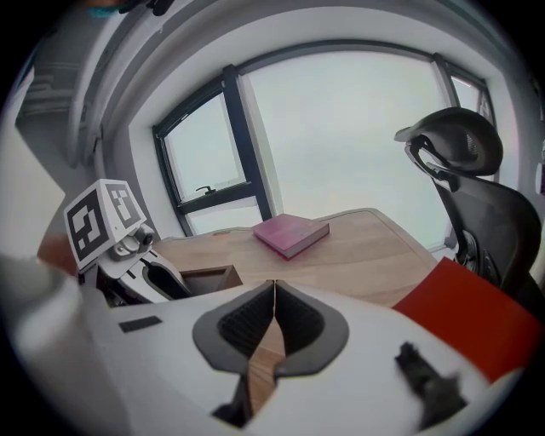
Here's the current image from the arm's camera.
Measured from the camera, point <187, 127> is 82.8 centimetres away.
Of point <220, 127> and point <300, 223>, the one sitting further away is point <220, 127>.
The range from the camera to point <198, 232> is 121.8 centimetres.
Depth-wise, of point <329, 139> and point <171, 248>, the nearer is point <171, 248>.
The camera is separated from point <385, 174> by 67.5 centimetres.
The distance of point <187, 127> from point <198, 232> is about 100.4 centimetres.
